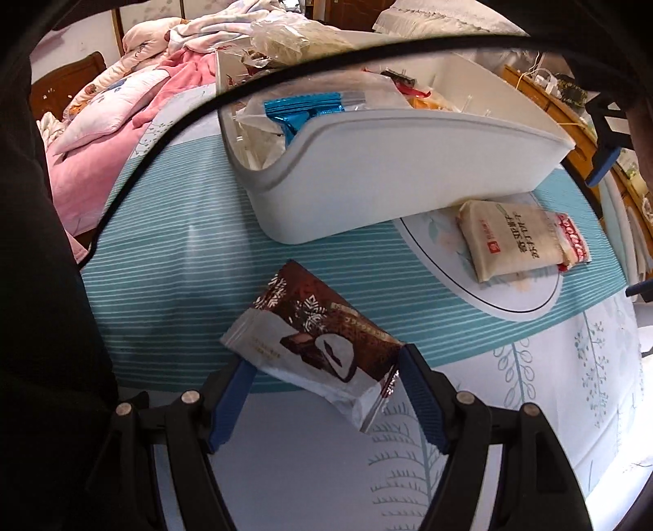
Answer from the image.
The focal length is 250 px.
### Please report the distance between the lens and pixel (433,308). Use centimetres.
14.1 centimetres

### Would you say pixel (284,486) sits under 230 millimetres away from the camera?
yep

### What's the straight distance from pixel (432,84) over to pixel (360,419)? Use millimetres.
432 millimetres

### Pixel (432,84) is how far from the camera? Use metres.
0.271 metres

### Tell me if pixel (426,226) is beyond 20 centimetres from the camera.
nope

